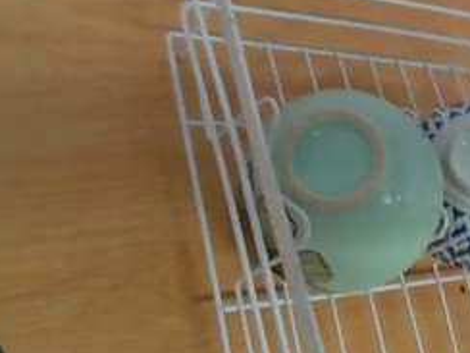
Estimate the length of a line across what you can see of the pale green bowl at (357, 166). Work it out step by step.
Real size ≈ 10.5 cm
Edges: (335, 91), (389, 278)
Size in the image = √((389 − 335)² + (278 − 91)²) = 195 px
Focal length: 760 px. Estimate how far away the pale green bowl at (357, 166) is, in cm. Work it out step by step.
Distance from the camera = focal length × real size / size in the image = 760 × 10.5 / 195 = 40.9 cm
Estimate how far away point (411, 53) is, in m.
0.630
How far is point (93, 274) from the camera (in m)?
0.385
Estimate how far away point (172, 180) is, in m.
0.440
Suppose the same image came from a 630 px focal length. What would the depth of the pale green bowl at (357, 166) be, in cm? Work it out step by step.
Distance from the camera = focal length × real size / size in the image = 630 × 10.5 / 195 = 33.9 cm
